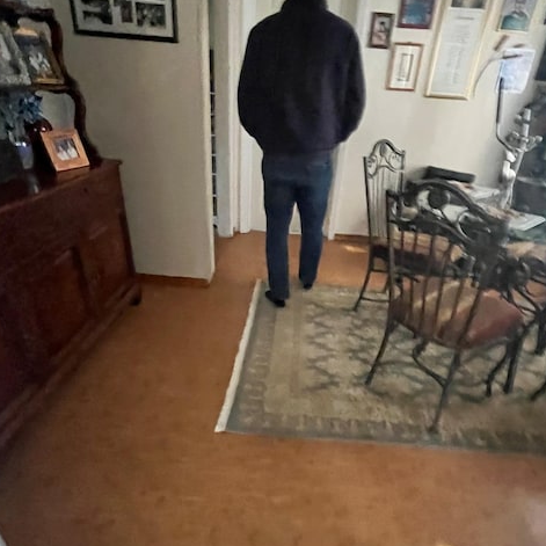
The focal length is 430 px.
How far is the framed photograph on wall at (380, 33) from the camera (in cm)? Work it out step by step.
Edges: (383, 12), (378, 49)
True size ≈ 23.3 cm
Size in the image = √((383 − 378)² + (49 − 12)²) = 37 px
Depth = focal length × true size ÷ size in the image = 430 × 23.3 ÷ 37 = 270.8 cm
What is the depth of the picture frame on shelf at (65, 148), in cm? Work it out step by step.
Edges: (53, 129), (70, 171)
True size ≈ 18.5 cm
Size in the image = √((70 − 53)² + (171 − 129)²) = 45 px
Depth = focal length × true size ÷ size in the image = 430 × 18.5 ÷ 45 = 176.8 cm
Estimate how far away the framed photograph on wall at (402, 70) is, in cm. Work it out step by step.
Edges: (408, 43), (401, 92)
True size ≈ 31.7 cm
Size in the image = √((408 − 401)² + (92 − 43)²) = 49 px
Depth = focal length × true size ÷ size in the image = 430 × 31.7 ÷ 49 = 278.2 cm
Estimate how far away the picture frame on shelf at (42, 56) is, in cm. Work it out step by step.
Edges: (27, 27), (51, 86)
True size ≈ 25.5 cm
Size in the image = √((51 − 27)² + (86 − 27)²) = 64 px
Depth = focal length × true size ÷ size in the image = 430 × 25.5 ÷ 64 = 171.3 cm
